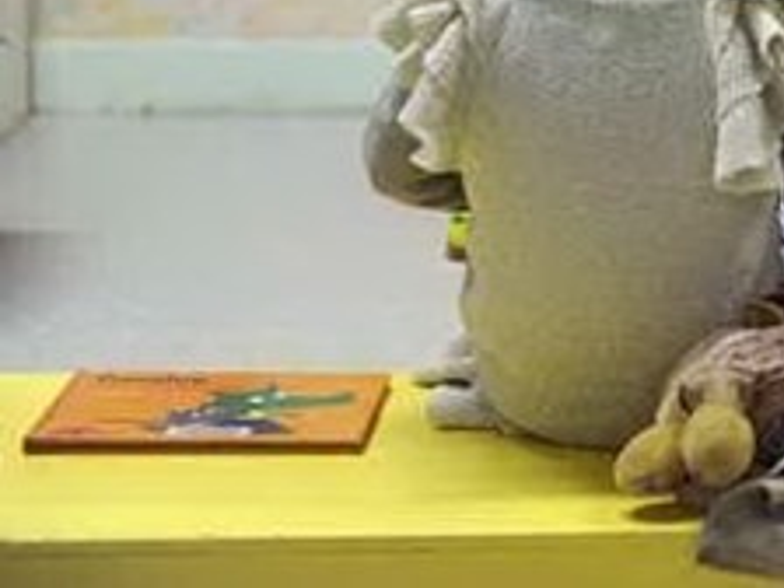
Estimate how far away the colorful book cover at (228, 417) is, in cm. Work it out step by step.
Edges: (43, 412), (382, 410)
Actual span ~ 30.7 cm
Span in pixels = sqrt((382 - 43)**2 + (412 - 410)**2) = 339 px
Focal length ~ 5780 px
Depth = focal length * actual span / span in pixels = 5780 * 30.7 / 339 = 523.4 cm
